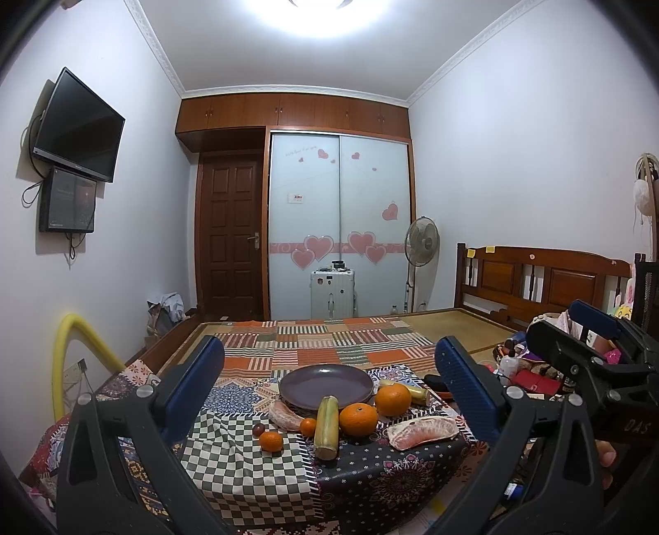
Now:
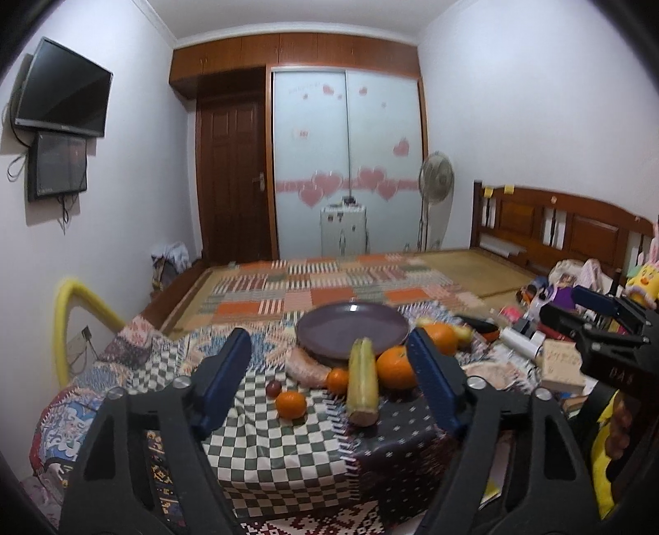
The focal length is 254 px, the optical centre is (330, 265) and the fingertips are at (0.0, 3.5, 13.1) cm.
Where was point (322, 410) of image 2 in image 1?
[295, 447]
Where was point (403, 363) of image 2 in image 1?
[360, 415]
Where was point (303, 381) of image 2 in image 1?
[282, 426]
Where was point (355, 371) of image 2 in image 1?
[321, 420]
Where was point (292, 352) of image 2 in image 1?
[275, 403]
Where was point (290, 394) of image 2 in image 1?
[271, 434]
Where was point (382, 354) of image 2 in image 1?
[345, 408]
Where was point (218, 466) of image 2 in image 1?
[213, 482]
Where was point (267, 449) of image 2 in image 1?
[251, 471]
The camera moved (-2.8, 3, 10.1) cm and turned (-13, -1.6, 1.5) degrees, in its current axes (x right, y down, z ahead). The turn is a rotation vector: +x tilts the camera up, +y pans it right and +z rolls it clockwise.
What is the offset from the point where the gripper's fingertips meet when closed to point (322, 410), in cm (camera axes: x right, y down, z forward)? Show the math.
Match in image 1: (295, 447)
Lens distortion: too large to triangulate
Estimated depth ≈ 27.0 cm
Right of the camera ≈ -1.0 cm
Down from the camera ≈ 17.5 cm
From the fingertips = (right, down, depth) − fingertips = (-1.0, 17.5, 27.0) − (0.0, 3.5, 13.1) = (-1.0, 14.0, 13.9) cm
Between the fingers? no
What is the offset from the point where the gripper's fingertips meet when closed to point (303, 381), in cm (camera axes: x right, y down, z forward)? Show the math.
Match in image 1: (282, 426)
Lens distortion: too large to triangulate
Estimated depth ≈ 31.0 cm
Right of the camera ≈ -3.5 cm
Down from the camera ≈ 15.5 cm
From the fingertips = (right, down, depth) − fingertips = (-3.5, 15.5, 31.0) − (0.0, 3.5, 13.1) = (-3.5, 12.0, 17.9) cm
Between the fingers? no
